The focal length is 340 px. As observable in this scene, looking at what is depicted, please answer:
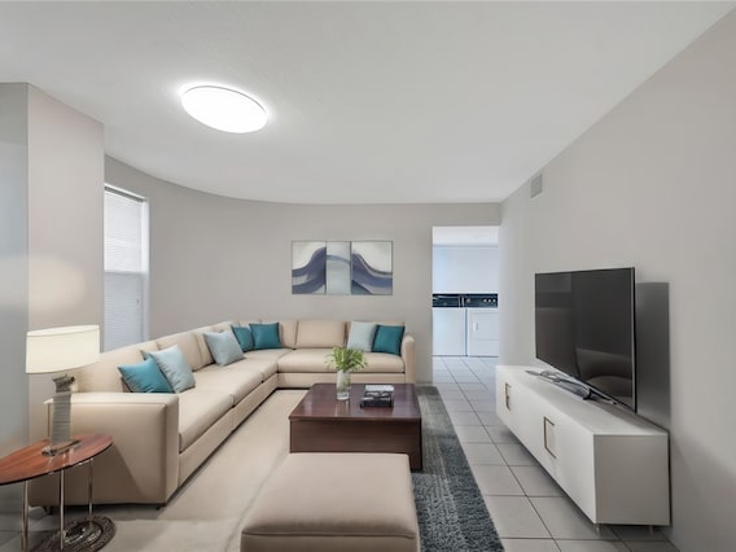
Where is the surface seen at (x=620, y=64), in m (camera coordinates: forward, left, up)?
(1.66, -1.29, 1.08)

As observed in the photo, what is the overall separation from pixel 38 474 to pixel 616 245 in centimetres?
331

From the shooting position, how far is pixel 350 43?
1603 millimetres

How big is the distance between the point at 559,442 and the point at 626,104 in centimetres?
207

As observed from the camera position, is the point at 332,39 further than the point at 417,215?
No

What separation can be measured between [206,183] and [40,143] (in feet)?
6.34

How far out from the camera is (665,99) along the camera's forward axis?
5.49 feet

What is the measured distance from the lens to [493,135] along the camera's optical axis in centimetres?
252

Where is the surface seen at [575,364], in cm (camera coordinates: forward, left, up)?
(222, -141, -60)

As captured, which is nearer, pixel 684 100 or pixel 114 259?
pixel 684 100

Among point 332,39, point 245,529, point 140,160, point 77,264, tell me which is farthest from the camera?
point 140,160

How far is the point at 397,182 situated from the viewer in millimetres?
3757

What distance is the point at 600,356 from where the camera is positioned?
1956mm

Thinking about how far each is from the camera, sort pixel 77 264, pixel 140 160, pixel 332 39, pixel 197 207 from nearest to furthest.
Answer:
pixel 332 39 → pixel 77 264 → pixel 140 160 → pixel 197 207

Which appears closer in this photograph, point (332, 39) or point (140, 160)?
point (332, 39)

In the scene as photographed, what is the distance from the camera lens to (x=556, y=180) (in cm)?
288

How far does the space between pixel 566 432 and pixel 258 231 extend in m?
4.42

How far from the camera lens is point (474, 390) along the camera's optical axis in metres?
4.25

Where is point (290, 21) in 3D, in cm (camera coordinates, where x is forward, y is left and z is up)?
(149, 33, 111)

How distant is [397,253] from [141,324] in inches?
128

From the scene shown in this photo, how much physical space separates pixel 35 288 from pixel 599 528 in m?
3.50

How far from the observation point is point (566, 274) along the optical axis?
2336 mm

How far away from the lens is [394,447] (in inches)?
96.7
